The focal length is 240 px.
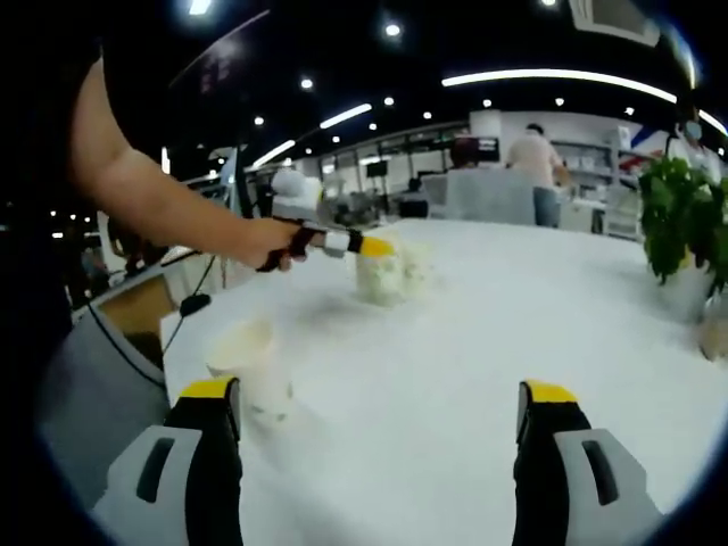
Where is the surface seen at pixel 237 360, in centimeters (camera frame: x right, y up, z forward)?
(-12.5, -7.6, 18.4)

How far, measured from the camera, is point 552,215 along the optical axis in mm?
1779

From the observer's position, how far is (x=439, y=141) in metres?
5.187

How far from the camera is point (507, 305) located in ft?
1.164

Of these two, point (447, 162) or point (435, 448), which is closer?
point (435, 448)

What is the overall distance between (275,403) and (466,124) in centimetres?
625.2

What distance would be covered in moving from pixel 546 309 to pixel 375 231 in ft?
2.723

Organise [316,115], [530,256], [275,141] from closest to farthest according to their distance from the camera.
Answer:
[530,256] < [316,115] < [275,141]

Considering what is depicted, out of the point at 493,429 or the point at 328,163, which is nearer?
the point at 493,429

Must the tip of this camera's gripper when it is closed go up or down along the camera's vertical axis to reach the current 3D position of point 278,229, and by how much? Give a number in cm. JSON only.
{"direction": "up", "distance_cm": 12.0}

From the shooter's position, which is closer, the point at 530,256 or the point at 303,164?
the point at 530,256

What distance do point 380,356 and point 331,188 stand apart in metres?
6.048

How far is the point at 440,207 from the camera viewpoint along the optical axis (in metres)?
2.167

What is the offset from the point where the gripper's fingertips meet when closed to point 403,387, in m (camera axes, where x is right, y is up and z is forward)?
(0.019, -0.063, 0.110)

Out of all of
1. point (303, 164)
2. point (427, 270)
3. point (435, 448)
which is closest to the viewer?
point (435, 448)

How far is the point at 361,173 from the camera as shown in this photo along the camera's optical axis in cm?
573.7

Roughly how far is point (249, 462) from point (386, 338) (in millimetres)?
237

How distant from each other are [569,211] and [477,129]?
3.345 metres

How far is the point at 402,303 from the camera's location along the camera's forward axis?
415mm

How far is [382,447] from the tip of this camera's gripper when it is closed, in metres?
0.102

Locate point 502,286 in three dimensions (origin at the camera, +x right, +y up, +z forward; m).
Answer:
(0.245, -0.019, 0.420)

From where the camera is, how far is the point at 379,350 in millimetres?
304

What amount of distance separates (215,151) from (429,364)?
629.2 centimetres

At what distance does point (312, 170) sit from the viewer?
218.16 inches

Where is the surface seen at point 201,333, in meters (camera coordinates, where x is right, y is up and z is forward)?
(-0.344, -0.114, 0.379)

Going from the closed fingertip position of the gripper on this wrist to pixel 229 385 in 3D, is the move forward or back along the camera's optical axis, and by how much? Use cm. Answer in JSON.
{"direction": "back", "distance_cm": 3.4}

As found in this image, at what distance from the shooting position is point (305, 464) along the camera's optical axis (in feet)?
0.509
